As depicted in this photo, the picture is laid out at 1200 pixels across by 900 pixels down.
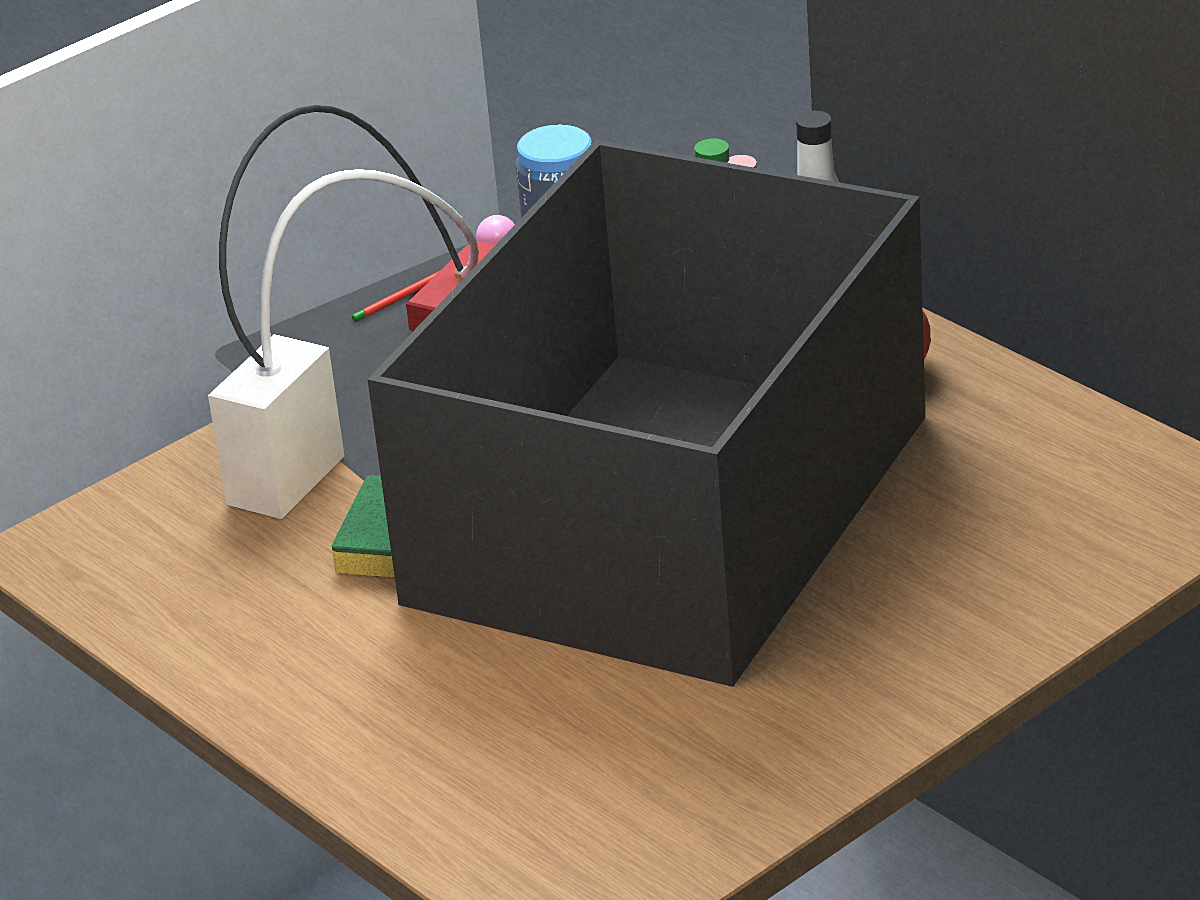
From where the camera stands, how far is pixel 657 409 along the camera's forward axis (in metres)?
2.975

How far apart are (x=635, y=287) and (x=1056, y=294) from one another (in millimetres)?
485

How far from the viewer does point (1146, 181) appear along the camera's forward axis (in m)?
3.099

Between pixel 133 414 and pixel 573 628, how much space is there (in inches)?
31.54

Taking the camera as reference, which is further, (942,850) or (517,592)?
(942,850)

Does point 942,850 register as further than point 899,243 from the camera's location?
Yes

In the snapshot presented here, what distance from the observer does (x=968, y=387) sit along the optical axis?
9.751 feet

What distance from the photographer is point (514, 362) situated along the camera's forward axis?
2.861 metres

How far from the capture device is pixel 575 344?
2.964 metres

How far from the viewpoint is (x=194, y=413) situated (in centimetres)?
339.7

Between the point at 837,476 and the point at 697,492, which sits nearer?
the point at 697,492

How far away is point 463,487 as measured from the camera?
2665mm

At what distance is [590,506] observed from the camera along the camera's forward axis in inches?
102.92

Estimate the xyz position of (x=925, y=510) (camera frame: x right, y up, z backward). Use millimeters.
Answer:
(270, -50, -2825)

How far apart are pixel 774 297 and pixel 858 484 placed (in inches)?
8.14

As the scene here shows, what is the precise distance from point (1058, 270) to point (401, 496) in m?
0.832

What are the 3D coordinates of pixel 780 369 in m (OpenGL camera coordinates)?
(0.139, 0.062, -2.615)
